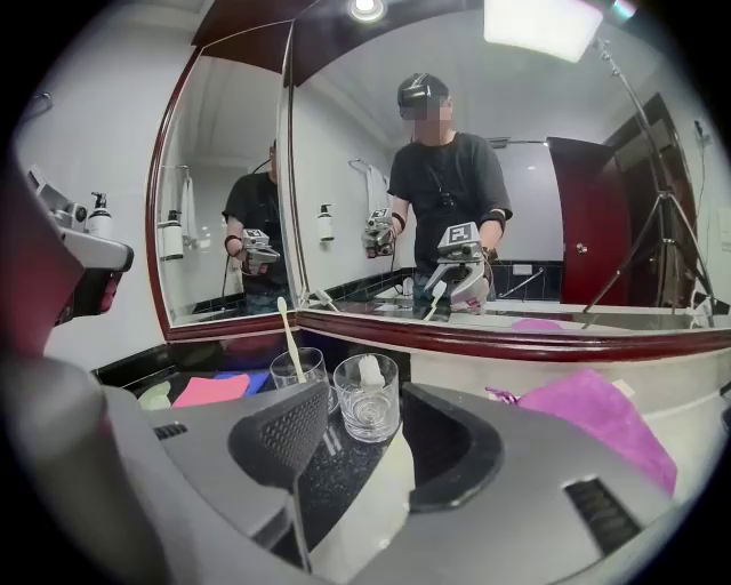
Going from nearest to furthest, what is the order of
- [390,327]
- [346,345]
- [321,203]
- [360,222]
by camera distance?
[390,327]
[346,345]
[321,203]
[360,222]

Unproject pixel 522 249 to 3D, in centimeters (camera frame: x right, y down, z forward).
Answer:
(185.1, -56.5, 160.5)

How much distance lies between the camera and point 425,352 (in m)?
0.201

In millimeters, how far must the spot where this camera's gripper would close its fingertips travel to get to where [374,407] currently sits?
107

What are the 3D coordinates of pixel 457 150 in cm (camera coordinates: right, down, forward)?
(38.6, -63.5, 55.7)

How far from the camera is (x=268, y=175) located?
2.433 feet

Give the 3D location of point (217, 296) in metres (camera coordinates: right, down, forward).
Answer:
(-1.271, -0.002, 1.172)

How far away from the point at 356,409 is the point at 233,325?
317 mm

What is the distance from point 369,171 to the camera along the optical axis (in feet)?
3.361

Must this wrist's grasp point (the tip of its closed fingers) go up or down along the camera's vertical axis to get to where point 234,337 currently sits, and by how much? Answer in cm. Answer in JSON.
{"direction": "down", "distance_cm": 3.8}

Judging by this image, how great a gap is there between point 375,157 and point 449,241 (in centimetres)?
128.3

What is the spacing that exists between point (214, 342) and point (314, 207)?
2.155 ft

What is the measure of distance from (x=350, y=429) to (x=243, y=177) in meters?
1.131

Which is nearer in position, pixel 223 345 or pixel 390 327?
pixel 390 327

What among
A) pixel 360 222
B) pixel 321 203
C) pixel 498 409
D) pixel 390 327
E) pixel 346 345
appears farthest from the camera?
pixel 360 222

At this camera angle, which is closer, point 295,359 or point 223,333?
point 295,359

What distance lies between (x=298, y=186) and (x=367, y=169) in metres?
0.634

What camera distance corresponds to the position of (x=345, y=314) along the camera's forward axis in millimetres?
270

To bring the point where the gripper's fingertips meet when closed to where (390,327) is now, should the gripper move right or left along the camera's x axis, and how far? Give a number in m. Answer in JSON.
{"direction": "right", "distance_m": 0.037}

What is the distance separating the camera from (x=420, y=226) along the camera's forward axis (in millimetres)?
756

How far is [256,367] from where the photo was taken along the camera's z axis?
13.48 inches

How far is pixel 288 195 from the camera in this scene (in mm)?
303

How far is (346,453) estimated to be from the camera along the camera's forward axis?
0.548 ft

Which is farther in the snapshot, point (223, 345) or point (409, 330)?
point (223, 345)

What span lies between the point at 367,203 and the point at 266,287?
2.710 ft

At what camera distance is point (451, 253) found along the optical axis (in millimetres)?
357

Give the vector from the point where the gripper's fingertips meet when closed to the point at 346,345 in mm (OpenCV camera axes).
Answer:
(-28, 28, 168)
